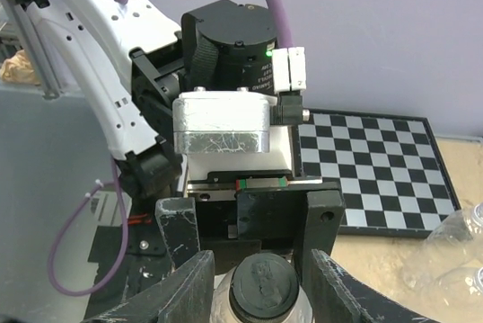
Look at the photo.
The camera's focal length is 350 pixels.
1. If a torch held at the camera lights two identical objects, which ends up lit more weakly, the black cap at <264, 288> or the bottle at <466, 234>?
the bottle
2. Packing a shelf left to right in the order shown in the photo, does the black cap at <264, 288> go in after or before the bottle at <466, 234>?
before
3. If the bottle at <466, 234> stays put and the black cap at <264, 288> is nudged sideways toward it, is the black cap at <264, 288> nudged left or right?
right
